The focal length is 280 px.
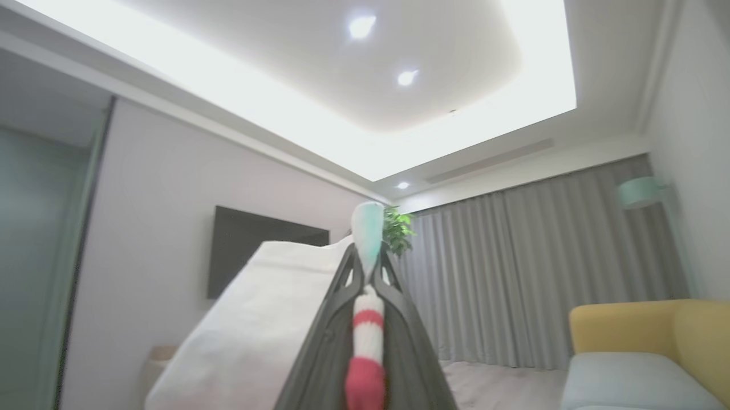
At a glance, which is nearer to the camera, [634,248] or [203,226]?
[203,226]

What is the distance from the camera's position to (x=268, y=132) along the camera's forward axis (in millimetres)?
2672

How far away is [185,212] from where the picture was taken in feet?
6.93

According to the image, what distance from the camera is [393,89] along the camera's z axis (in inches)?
91.83

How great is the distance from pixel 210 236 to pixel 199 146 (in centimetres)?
76.6

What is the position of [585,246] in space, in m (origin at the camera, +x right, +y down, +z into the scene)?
(2.220, 0.182, 2.792)

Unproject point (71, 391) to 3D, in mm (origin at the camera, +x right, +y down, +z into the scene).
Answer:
(-1613, 895, 1440)

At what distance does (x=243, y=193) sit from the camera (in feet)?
8.24

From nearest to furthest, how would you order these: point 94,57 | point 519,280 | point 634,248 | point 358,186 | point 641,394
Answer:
point 641,394, point 94,57, point 634,248, point 519,280, point 358,186

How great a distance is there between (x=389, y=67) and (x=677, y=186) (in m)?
2.46

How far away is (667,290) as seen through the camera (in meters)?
2.36

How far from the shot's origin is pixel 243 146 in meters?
2.60

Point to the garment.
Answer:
[365, 347]

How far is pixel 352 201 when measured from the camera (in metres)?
3.59

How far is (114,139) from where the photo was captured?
1.87 m

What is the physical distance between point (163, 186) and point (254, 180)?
2.433ft

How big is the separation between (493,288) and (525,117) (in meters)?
1.89

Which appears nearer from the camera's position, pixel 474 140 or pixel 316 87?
pixel 316 87
